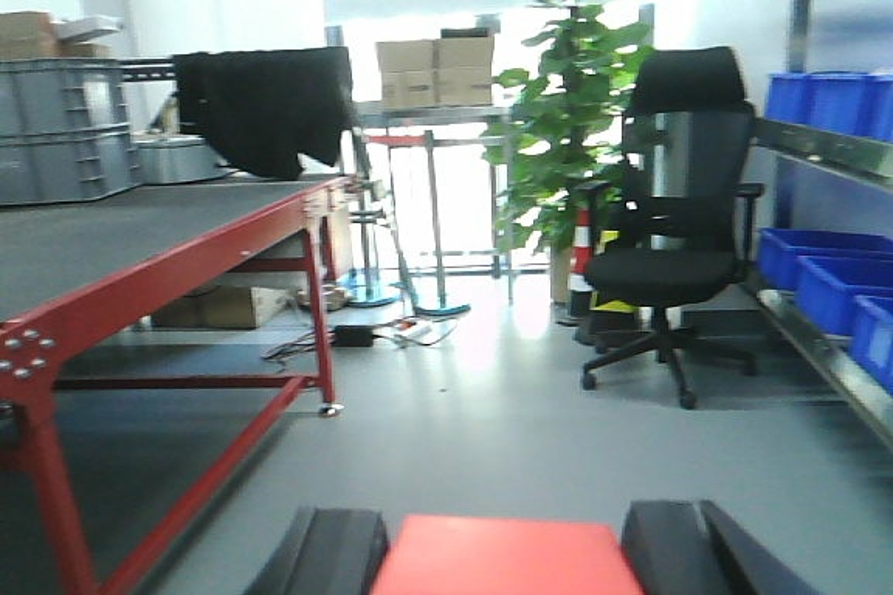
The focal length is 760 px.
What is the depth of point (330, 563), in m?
0.094
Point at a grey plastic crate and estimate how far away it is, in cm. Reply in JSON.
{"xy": [87, 163], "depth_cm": 242.6}
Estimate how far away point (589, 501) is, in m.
2.008
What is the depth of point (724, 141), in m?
2.690
